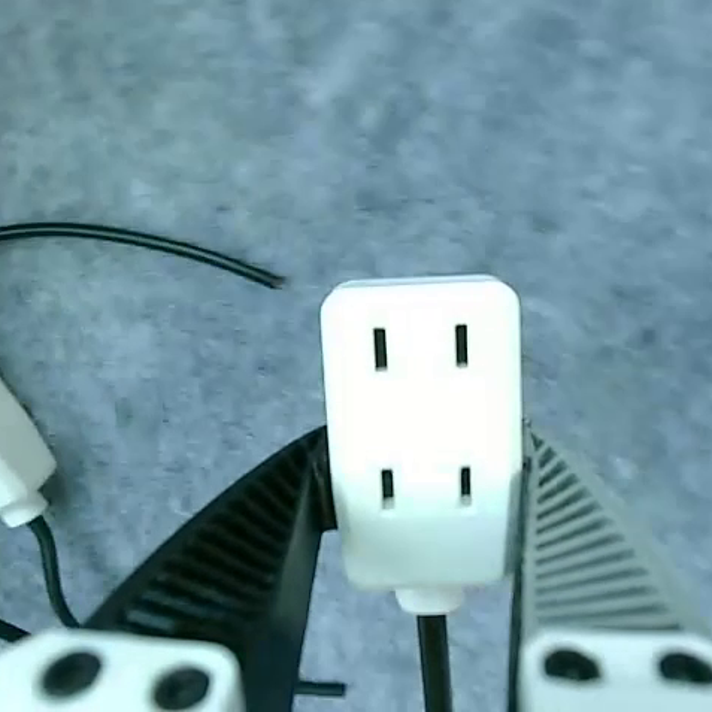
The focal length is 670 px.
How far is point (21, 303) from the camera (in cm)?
17.1
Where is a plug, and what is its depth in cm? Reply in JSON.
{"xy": [421, 353], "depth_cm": 10.8}
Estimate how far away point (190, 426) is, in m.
0.184
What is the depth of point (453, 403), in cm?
11.0
